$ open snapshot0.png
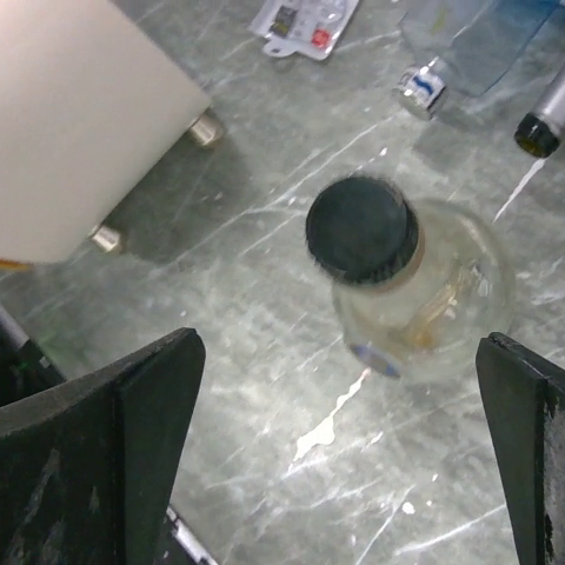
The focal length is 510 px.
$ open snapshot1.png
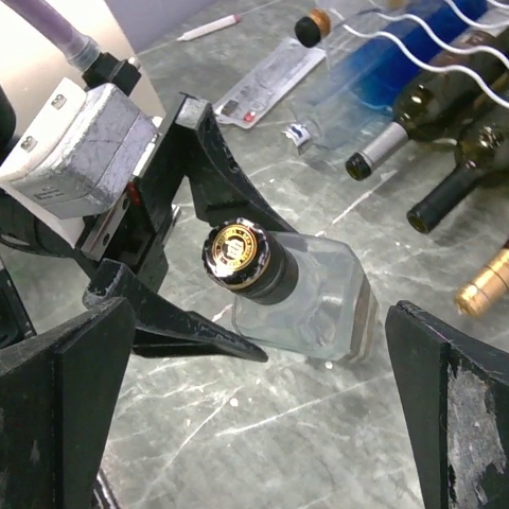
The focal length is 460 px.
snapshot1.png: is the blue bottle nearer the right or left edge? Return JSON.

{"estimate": "right"}

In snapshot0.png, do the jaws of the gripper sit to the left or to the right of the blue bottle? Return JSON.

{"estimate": "left"}

